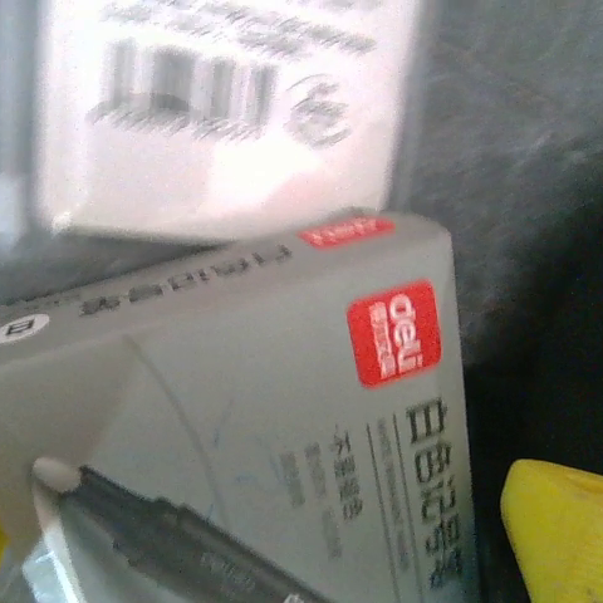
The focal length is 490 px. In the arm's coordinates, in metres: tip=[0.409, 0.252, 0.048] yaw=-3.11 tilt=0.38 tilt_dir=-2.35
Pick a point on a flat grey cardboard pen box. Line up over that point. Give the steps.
Flat grey cardboard pen box: pixel (230, 415)
Going straight down, the gripper lands at: (262, 482)
Gap right in the picture ≈ -0.008 m
Gap up in the picture ≈ 0.020 m
Picture right, in the arm's axes = (cos(yaw), sin(yaw)) = (cos(-3.11), sin(-3.11)) = (-1.000, -0.032)
Picture up, in the arm's axes = (-sin(yaw), cos(yaw)) = (0.032, -1.000)
Move = gap right × picture right + gap up × picture up = -0.008 × (-1.000, -0.032) + 0.020 × (0.032, -1.000) = (0.009, -0.020) m
New position = tip + move = (0.409, 0.252) + (0.009, -0.020) = (0.418, 0.232) m
Distance to move = √(0.009² + (-0.020)²) = 0.022 m
Lined up before the move (within 0.02 m)? 0.022 ≥ 0.02, so no
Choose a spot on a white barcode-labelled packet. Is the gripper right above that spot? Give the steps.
White barcode-labelled packet: pixel (217, 113)
Going straight down, the gripper lands at: (262, 482)
Gap right in the picture ≈ -0.004 m
Gap up in the picture ≈ 0.069 m
Picture right, in the arm's axes = (cos(yaw), sin(yaw)) = (cos(-3.11), sin(-3.11)) = (-1.000, -0.032)
Picture up, in the arm's axes = (-sin(yaw), cos(yaw)) = (0.032, -1.000)
Move = gap right × picture right + gap up × picture up = -0.004 × (-1.000, -0.032) + 0.069 × (0.032, -1.000) = (0.006, -0.069) m
New position = tip + move = (0.409, 0.252) + (0.006, -0.069) = (0.415, 0.183) m
Distance to move = √(0.006² + (-0.069)²) = 0.069 m
Lined up (within 0.02 m)? 0.069 ≥ 0.02, so no
